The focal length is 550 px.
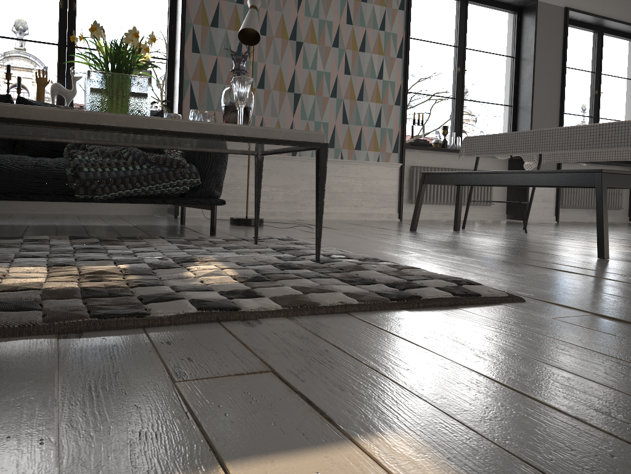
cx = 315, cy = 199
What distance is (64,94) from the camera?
172 inches

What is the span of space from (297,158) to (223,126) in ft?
10.9

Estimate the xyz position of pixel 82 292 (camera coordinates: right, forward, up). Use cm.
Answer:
(-57, 133, -23)

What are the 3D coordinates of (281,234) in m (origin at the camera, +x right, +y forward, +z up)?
(-0.21, 3.47, -0.22)

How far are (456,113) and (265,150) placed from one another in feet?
14.0

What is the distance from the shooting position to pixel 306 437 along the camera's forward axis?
25.6 inches

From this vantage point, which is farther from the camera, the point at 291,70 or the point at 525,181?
the point at 291,70

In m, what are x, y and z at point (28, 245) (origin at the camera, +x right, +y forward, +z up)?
(-1.17, 2.22, -0.19)

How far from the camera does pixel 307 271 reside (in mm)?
1813

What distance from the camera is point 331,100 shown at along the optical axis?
532 centimetres

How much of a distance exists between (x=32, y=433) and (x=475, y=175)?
335 centimetres

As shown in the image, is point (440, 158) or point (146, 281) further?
point (440, 158)

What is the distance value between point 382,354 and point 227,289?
574mm

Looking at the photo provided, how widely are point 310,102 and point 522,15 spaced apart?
10.3ft

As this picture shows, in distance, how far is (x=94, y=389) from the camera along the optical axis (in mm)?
773

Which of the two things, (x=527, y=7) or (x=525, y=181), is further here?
(x=527, y=7)

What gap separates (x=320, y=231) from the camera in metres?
2.03

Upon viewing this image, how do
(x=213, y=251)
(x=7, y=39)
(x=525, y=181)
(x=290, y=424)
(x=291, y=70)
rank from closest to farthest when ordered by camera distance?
1. (x=290, y=424)
2. (x=213, y=251)
3. (x=525, y=181)
4. (x=291, y=70)
5. (x=7, y=39)

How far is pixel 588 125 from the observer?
353 centimetres

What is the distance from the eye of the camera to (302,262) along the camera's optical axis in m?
2.02

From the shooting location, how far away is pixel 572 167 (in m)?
7.20

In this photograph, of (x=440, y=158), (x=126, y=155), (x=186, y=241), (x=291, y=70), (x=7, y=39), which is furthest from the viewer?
(x=7, y=39)

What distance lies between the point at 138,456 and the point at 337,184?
15.8 ft
